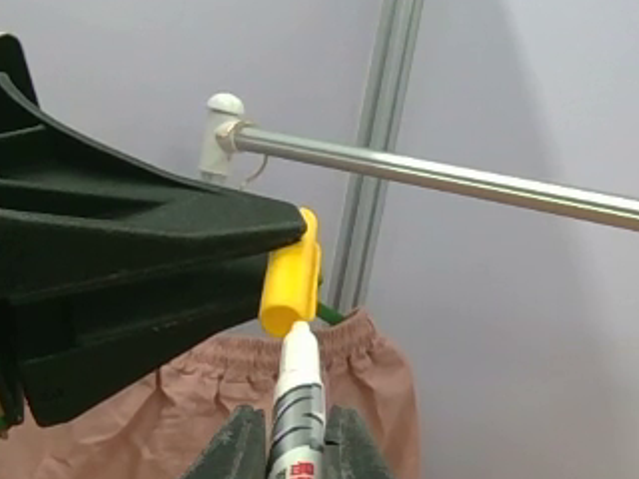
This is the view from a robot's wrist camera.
> distance from camera to the point at [320, 114]? Give it in centimetres. Digits only.
86.2
> Say the depth of the point at [172, 12]. Give it in centimetres. Digits only.
74.4
> Under 200 cm from the camera, the point at [604, 14]? Answer yes or no.
Yes
> Between the point at [408, 62] and the point at [390, 466], which is at greater depth?
point at [408, 62]
